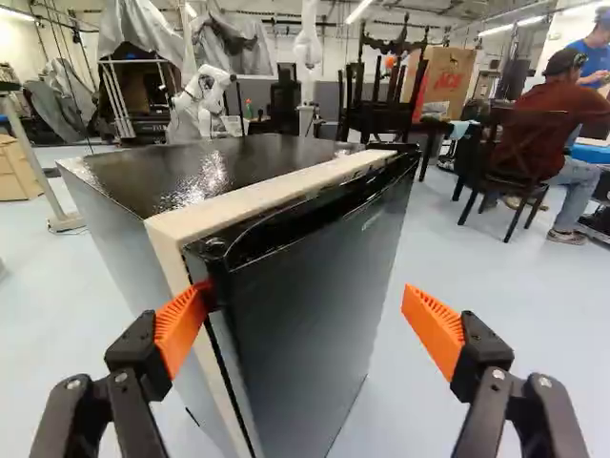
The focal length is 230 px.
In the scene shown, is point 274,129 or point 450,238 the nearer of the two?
point 450,238

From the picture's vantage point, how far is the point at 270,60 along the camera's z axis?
3306 millimetres

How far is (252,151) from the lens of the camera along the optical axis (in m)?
0.410

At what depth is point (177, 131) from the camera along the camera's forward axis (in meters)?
2.600

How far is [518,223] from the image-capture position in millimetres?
2029

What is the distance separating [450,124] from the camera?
202.6cm

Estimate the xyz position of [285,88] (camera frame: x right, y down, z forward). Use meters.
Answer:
(-0.290, -1.487, 2.254)

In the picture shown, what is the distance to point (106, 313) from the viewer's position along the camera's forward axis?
1043mm

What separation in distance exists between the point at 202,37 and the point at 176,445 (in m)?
3.942

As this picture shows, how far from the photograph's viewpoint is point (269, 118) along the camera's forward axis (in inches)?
105.26

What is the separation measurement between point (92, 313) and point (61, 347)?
0.599ft

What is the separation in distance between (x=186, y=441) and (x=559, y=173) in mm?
2565

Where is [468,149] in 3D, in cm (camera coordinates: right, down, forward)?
(162.6, -93.6, 239.2)

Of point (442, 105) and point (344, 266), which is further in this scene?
point (442, 105)

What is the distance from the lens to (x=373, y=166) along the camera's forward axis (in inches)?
13.27

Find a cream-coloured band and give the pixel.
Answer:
(253, 205)

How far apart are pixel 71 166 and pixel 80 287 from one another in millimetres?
1315

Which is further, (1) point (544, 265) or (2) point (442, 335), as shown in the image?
(1) point (544, 265)
